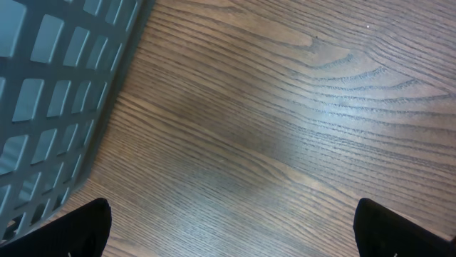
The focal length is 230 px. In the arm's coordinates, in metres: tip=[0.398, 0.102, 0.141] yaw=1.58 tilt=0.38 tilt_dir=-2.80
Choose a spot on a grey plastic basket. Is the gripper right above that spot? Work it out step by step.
Grey plastic basket: pixel (68, 45)
Spot straight below the gripper: (246, 147)
Offset right in the picture ≈ -0.108 m
Offset up in the picture ≈ 0.081 m
Picture right, in the arm's axes = (cos(yaw), sin(yaw)) = (cos(1.58), sin(1.58)) = (-0.009, 1.000)
Picture up, in the arm's axes = (-sin(yaw), cos(yaw)) = (-1.000, -0.009)
Move = offset right * picture right + offset up * picture up = -0.108 * (-0.009, 1.000) + 0.081 * (-1.000, -0.009) = (-0.080, -0.109) m
Target = tip + move = (0.398, 0.102) + (-0.080, -0.109) = (0.318, -0.007) m
Distance to move = sqrt((-0.080)^2 + (-0.109)^2) = 0.135 m
Lined up (within 0.02 m)? 0.135 >= 0.02, so no
